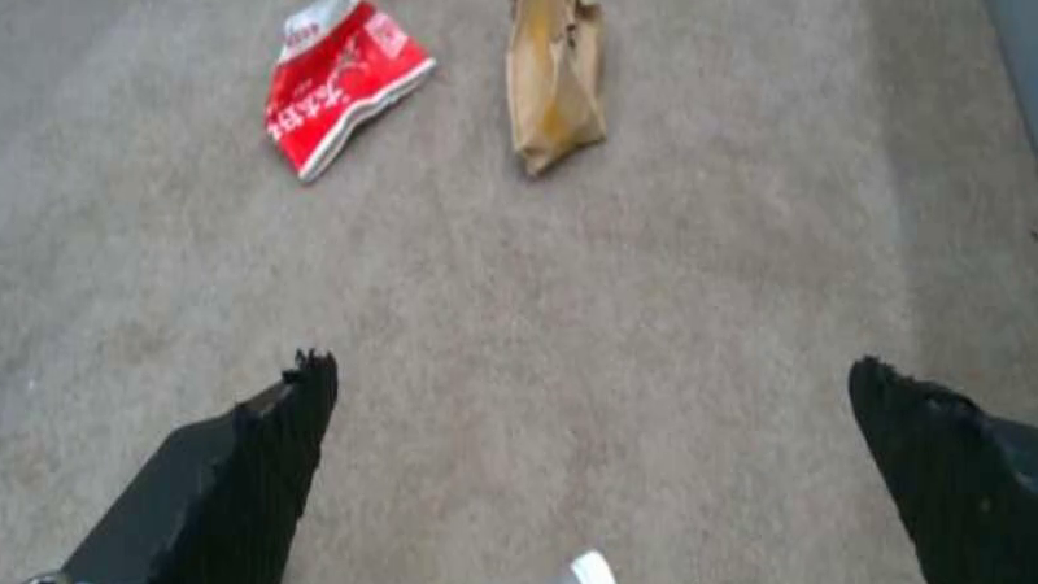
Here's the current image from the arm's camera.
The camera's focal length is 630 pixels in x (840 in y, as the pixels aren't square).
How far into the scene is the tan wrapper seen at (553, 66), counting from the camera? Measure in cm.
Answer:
about 51.4cm
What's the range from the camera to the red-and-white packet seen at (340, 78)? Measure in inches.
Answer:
about 22.7in
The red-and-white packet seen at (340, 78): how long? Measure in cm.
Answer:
about 15.0cm
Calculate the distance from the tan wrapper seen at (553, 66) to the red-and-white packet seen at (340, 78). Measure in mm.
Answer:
about 204mm
